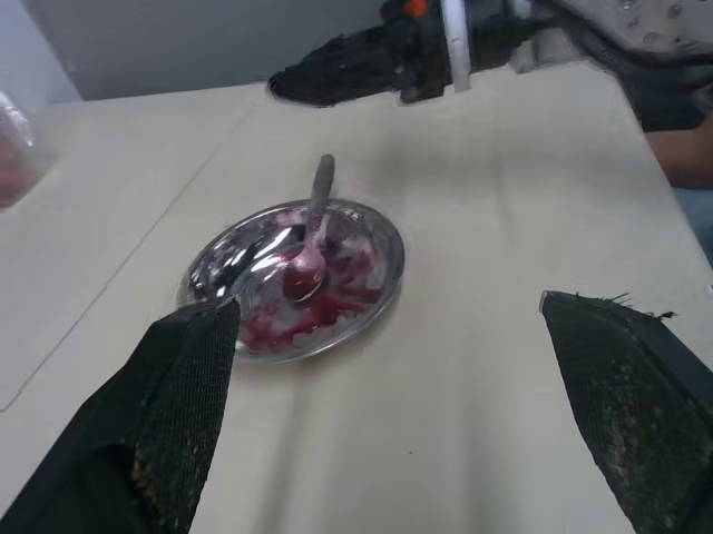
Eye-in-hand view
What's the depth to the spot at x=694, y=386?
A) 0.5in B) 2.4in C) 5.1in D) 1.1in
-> B
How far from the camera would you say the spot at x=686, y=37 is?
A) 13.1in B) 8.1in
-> B
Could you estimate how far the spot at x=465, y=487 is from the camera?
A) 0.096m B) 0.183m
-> B
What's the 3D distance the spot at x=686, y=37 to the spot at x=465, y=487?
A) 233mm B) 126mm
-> A
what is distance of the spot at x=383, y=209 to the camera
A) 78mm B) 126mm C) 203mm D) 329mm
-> D
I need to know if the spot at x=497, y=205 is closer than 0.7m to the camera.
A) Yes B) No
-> A
